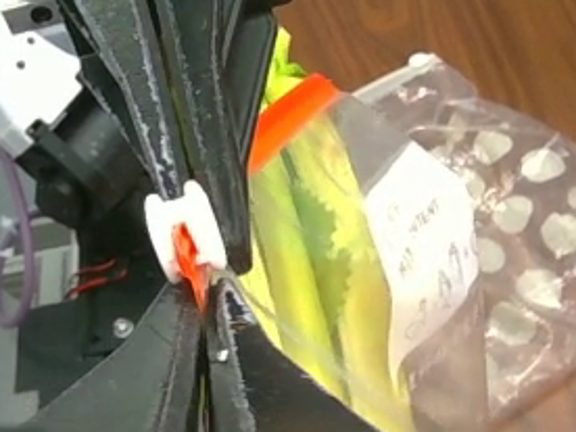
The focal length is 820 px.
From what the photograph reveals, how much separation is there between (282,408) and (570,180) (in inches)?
20.51

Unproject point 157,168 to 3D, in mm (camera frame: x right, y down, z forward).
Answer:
(-25, -9, 155)

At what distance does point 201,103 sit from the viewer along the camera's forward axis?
15.8 cm

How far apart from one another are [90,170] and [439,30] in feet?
1.139

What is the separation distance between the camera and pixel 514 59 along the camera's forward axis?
0.667 meters

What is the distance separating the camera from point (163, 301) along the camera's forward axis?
0.415ft

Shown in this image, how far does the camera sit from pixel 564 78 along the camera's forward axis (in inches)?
25.56

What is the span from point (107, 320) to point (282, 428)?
50.7 centimetres

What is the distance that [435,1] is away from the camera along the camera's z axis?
722mm

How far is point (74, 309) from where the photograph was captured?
22.95 inches

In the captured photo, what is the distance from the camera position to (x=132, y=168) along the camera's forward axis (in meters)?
0.518

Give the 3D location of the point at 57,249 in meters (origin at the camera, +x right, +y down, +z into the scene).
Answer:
(-0.178, 0.026, 0.620)

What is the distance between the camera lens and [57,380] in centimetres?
55.5

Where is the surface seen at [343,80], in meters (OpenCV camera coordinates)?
(0.045, -0.113, 0.686)

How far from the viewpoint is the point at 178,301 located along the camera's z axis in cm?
12.6

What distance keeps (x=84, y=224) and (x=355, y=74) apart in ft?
0.902
